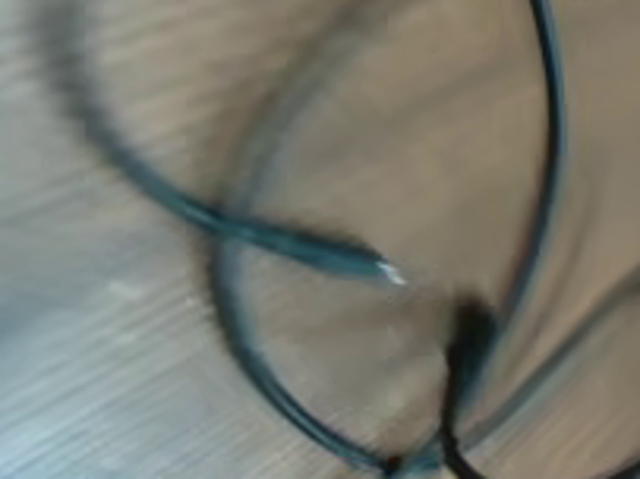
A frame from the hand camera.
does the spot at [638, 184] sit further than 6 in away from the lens yes
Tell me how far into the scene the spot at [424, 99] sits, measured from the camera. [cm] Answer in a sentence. The z-distance from the camera to the spot at [424, 99] is 27.2 cm.
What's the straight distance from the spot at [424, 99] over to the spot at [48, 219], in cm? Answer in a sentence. The real-world distance between the spot at [424, 99] and the spot at [48, 219] is approximately 10.3 cm.
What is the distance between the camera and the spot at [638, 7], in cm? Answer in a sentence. The spot at [638, 7] lies at roughly 31.7 cm from the camera.
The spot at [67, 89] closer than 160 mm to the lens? no
